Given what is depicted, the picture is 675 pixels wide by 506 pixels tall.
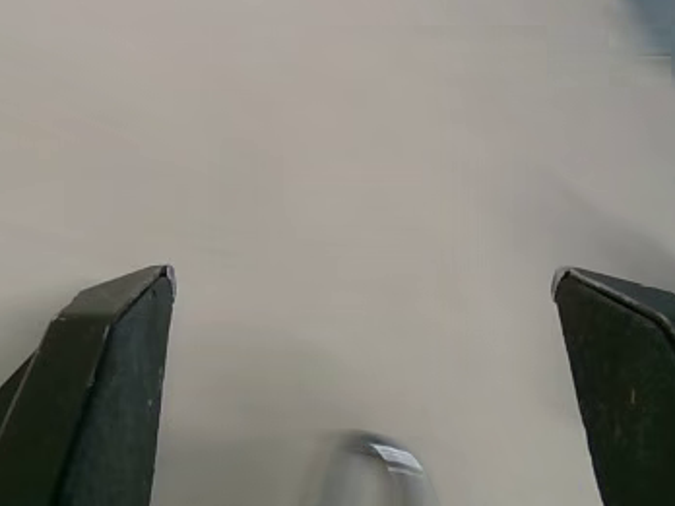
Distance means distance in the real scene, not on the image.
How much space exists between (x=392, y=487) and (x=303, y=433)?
2.2cm

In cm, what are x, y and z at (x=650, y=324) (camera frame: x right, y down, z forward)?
(3.2, 0.7, 8.0)

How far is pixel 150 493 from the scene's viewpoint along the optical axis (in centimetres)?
8.8

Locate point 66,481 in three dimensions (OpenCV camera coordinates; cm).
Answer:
(-2.2, 1.9, 6.1)

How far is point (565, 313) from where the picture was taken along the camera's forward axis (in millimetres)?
105

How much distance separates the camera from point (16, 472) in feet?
0.200

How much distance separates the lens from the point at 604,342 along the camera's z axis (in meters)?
0.091

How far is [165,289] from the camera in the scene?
105mm

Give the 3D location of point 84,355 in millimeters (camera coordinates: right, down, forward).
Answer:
(-24, 10, 73)

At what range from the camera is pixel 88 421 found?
66 millimetres

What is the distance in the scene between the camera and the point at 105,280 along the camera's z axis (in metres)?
0.106

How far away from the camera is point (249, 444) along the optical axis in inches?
4.31

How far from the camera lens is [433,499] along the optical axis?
13.7 centimetres
